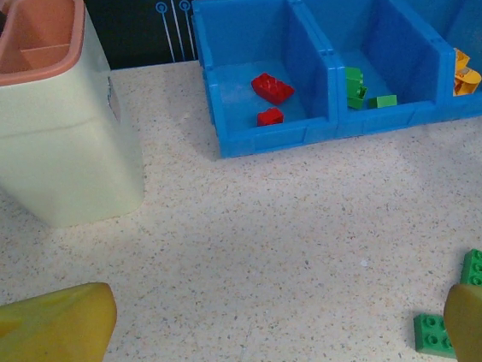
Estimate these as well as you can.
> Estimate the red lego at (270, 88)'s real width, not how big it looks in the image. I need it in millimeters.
35 millimeters
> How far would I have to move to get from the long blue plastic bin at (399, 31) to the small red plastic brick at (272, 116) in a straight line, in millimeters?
238 millimeters
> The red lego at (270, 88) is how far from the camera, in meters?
0.507 meters
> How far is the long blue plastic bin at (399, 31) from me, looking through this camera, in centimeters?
49.4 centimeters
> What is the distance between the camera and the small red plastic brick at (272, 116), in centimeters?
45.4 centimeters
